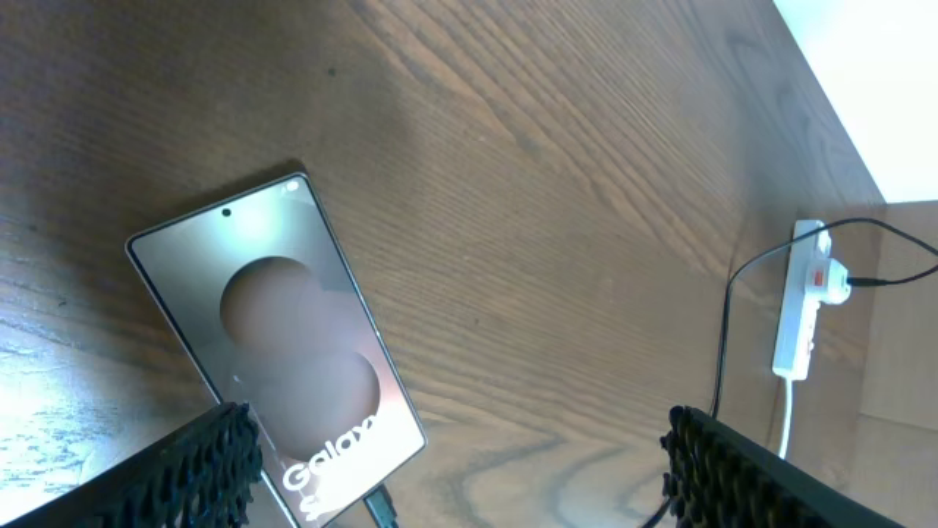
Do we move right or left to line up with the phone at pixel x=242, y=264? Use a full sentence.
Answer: Relative to the end effector, the phone at pixel x=242, y=264 falls on the left.
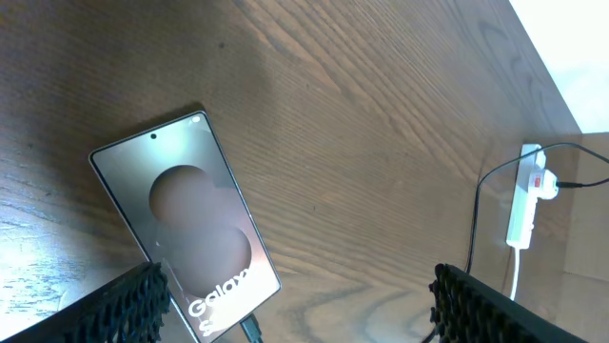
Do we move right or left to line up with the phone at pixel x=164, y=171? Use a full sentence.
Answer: Relative to the end effector, the phone at pixel x=164, y=171 falls on the left.
